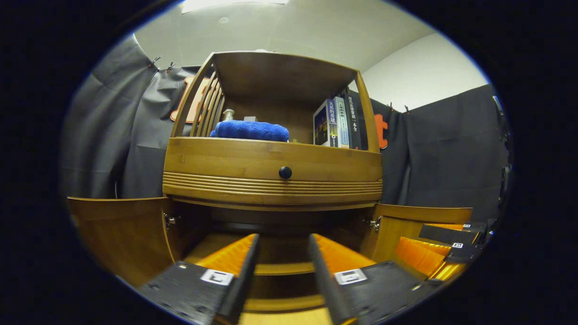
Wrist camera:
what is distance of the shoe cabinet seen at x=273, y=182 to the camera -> Around 29.1 cm.
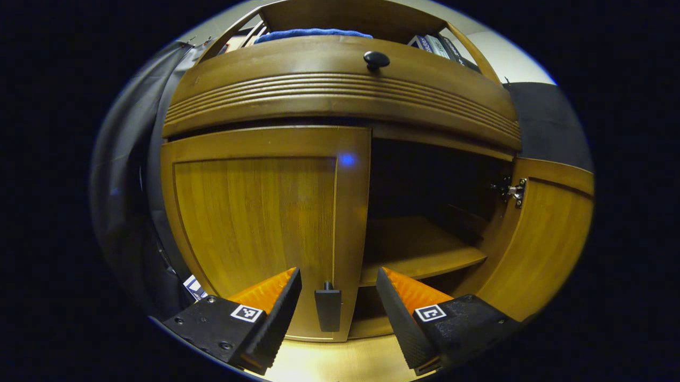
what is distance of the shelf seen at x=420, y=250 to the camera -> Around 27.3 cm.
